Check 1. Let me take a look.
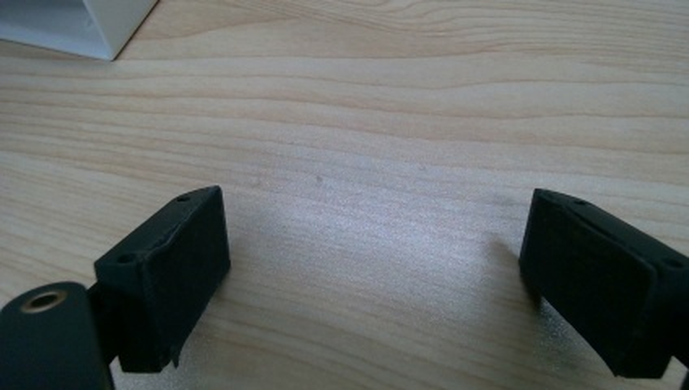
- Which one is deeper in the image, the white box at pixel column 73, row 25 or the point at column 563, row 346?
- The white box at pixel column 73, row 25
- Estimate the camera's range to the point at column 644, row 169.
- 114mm
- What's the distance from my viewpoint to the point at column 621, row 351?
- 62mm
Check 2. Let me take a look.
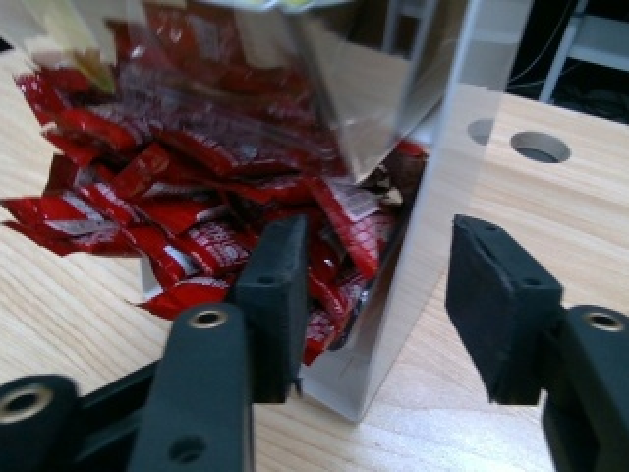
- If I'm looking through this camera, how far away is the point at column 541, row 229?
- 277mm
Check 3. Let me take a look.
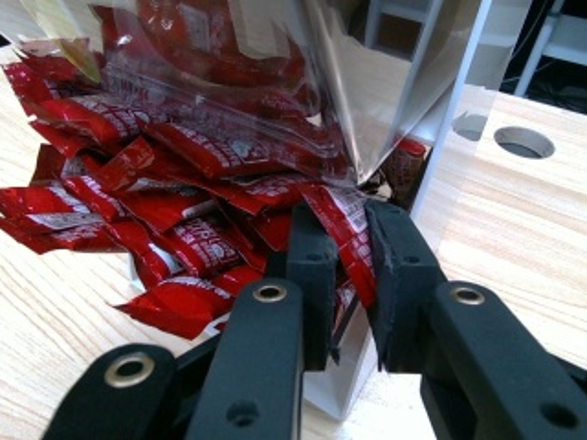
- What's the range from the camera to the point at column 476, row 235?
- 254mm
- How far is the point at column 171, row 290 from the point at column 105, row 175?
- 37mm
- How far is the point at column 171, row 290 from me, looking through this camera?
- 115mm
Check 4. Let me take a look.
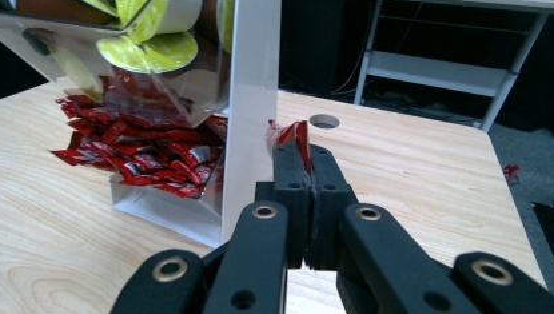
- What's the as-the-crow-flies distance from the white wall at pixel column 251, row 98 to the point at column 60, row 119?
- 390mm
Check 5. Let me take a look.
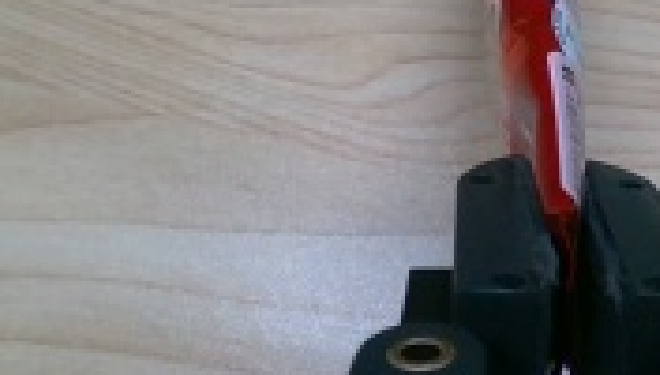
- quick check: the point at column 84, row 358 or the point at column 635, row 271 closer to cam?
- The point at column 635, row 271
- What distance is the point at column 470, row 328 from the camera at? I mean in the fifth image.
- 77mm
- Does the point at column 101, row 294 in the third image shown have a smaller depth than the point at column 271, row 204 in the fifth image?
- No
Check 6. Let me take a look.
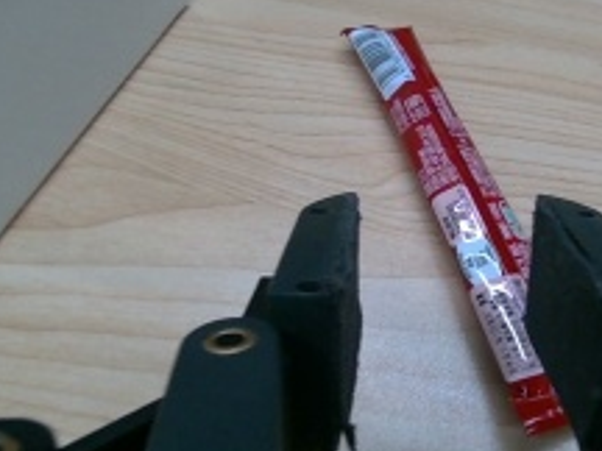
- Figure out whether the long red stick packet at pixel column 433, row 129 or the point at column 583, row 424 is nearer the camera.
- The point at column 583, row 424
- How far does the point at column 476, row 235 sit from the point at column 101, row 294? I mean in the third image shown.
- 229mm
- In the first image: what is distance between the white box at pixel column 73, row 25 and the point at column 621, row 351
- 202mm
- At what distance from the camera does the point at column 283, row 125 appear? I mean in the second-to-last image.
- 151mm
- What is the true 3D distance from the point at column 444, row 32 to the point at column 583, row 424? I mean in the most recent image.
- 178mm
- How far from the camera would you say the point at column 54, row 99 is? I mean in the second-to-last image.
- 159mm
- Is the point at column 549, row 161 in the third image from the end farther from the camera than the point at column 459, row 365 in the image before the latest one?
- Yes
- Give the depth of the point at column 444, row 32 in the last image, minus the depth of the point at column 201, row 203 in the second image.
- 84mm
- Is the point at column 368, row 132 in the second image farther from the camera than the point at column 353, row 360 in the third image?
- No
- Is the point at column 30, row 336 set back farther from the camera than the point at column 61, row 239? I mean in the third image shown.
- Yes
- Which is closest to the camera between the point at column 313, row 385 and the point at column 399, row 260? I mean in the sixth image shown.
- The point at column 313, row 385
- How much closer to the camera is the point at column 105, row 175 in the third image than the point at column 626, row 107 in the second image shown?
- 1500mm
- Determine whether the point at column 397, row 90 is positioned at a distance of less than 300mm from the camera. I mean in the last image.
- Yes
